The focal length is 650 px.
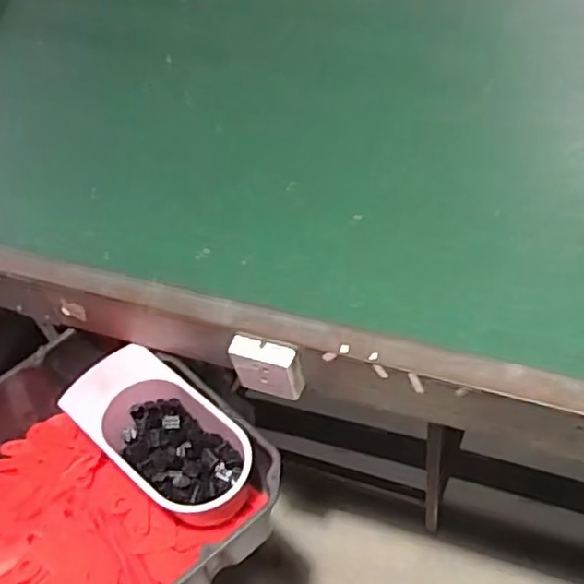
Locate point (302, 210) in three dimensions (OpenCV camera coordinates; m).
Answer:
(0.018, -0.114, 1.005)

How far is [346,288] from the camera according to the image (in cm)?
89.5

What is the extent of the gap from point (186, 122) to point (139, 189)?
16.9 cm

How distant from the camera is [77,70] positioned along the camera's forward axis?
1.30 m

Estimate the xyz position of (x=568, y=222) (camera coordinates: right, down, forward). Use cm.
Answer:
(38.5, -9.1, 91.1)

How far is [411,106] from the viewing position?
1.16 m

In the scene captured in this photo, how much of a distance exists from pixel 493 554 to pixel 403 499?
22.6 centimetres

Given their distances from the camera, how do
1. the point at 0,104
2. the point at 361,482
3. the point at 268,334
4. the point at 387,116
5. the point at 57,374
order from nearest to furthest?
the point at 268,334 → the point at 57,374 → the point at 387,116 → the point at 0,104 → the point at 361,482

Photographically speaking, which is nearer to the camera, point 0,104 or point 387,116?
point 387,116

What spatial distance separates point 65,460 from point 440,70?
0.90 m

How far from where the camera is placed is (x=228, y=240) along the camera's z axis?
97.4 centimetres

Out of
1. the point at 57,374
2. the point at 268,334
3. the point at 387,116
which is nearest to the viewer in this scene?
the point at 268,334

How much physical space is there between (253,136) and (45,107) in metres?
0.40

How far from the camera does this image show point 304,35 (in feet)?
4.22

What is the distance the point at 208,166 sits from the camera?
3.649ft

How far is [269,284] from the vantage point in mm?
899

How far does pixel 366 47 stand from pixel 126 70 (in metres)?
0.44

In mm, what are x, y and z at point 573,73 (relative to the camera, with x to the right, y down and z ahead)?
(467, -352, 1124)

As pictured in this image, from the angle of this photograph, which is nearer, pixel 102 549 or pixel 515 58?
pixel 102 549

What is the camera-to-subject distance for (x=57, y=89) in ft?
4.21

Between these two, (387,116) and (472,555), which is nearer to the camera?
(387,116)

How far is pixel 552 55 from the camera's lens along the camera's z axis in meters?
1.17

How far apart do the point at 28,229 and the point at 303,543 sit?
87.4cm
